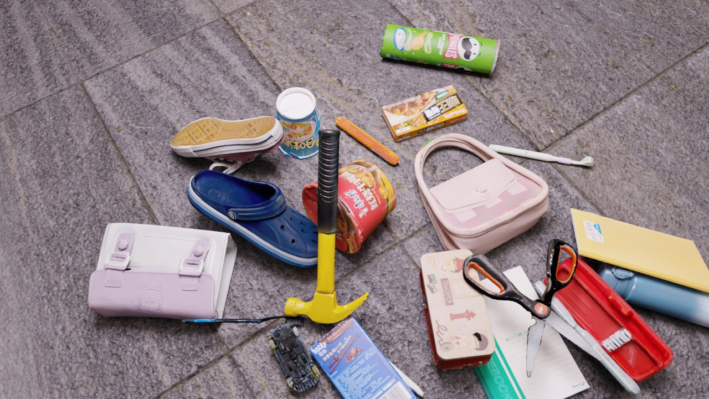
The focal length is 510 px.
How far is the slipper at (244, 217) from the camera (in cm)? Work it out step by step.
Edges: (191, 177), (317, 253)
Physical size across the view ≈ 24.1 cm
Apparent size = sqrt((317 - 191)^2 + (253 - 177)^2) = 147 px
Depth = focal length * physical size / apparent size = 510 * 24.1 / 147 = 83.6 cm
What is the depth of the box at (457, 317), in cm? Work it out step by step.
Edges: (445, 250), (467, 366)
Physical size across the view ≈ 18.2 cm
Apparent size = sqrt((467 - 445)^2 + (366 - 250)^2) = 118 px
Depth = focal length * physical size / apparent size = 510 * 18.2 / 118 = 78.7 cm
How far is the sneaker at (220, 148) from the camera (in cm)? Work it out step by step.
Edges: (170, 145), (282, 142)
Physical size across the view ≈ 20.6 cm
Apparent size = sqrt((282 - 170)^2 + (145 - 142)^2) = 112 px
Depth = focal length * physical size / apparent size = 510 * 20.6 / 112 = 93.8 cm
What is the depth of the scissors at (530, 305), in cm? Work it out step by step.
Edges: (562, 240), (588, 353)
Physical size across the view ≈ 16.9 cm
Apparent size = sqrt((588 - 562)^2 + (353 - 240)^2) = 116 px
Depth = focal length * physical size / apparent size = 510 * 16.9 / 116 = 74.3 cm
